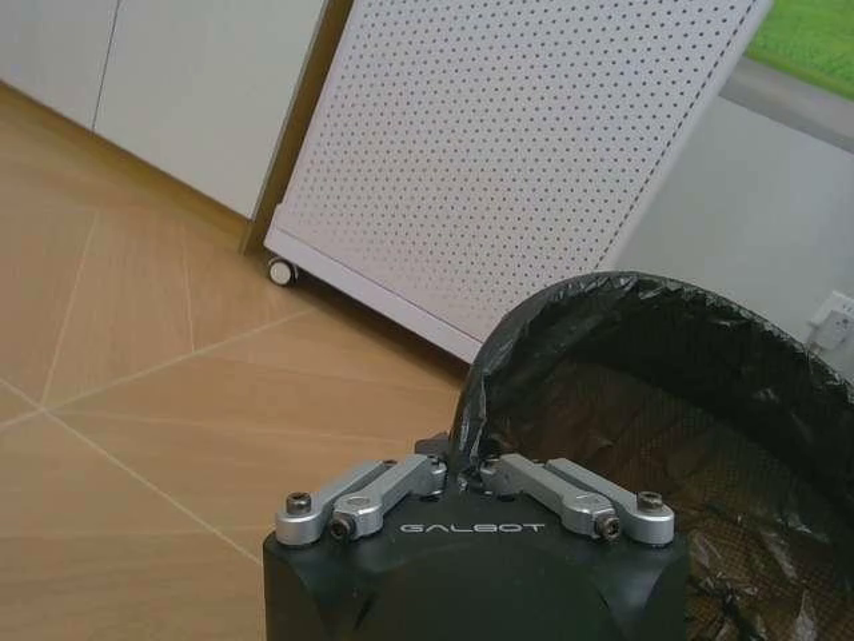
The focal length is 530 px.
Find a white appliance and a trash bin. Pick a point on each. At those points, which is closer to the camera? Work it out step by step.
White appliance: at (494, 140), depth ≈ 80.1 cm
Trash bin: at (642, 377), depth ≈ 26.5 cm
Comparison: 26.5 < 80.1
Closer: trash bin
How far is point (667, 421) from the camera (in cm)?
26.8
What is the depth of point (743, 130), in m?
1.15
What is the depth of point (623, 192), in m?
0.76
